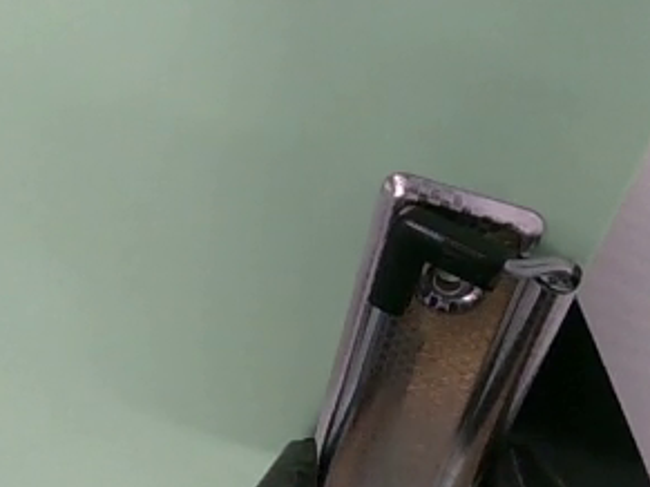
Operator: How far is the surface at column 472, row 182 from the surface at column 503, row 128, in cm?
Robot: 1.0
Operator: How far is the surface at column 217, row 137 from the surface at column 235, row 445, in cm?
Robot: 5.8
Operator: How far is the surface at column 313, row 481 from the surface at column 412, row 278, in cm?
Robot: 3.3
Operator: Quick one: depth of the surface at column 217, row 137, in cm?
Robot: 15.5
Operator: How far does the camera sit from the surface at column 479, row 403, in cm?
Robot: 13.4
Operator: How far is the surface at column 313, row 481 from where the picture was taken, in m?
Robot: 0.124
